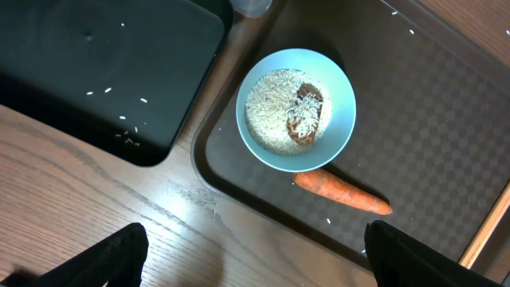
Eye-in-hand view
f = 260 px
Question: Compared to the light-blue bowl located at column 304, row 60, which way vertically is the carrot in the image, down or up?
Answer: down

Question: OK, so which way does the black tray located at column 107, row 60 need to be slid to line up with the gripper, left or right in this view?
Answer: right

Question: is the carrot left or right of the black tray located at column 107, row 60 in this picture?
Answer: right

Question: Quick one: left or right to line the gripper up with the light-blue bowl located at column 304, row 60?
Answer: right

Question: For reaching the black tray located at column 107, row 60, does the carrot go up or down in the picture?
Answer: up

